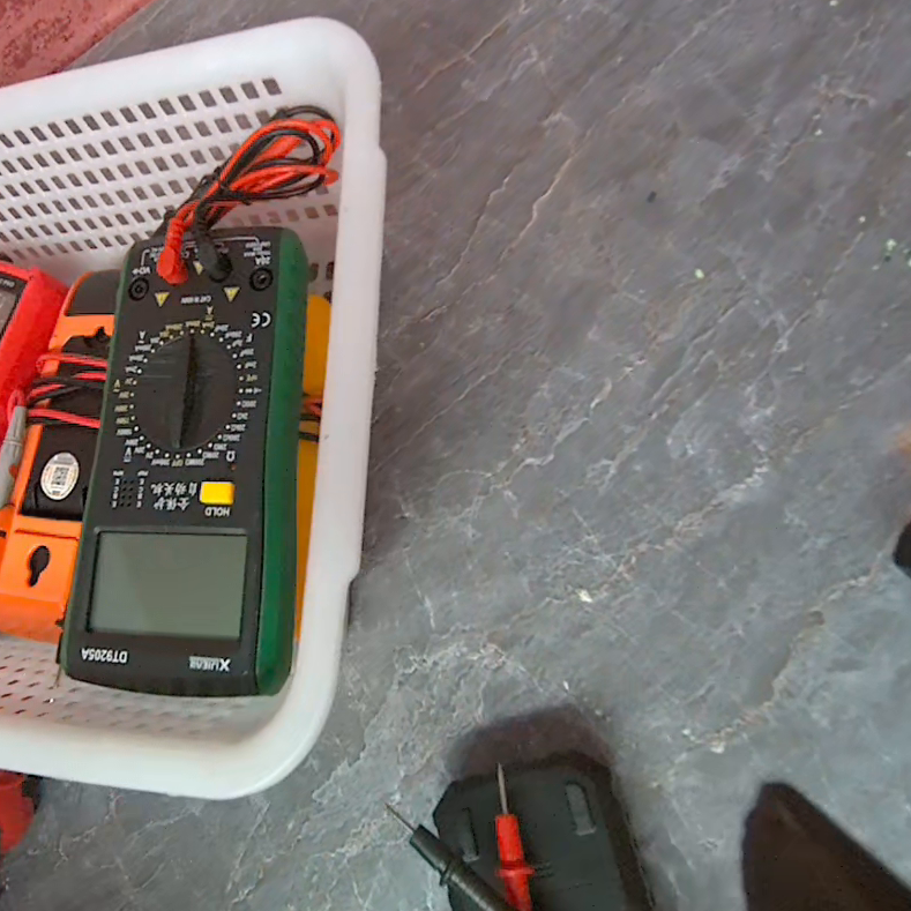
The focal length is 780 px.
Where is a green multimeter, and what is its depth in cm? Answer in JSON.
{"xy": [185, 573], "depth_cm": 28.6}
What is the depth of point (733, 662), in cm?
28.3
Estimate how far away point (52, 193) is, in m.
0.405
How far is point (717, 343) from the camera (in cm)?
31.7
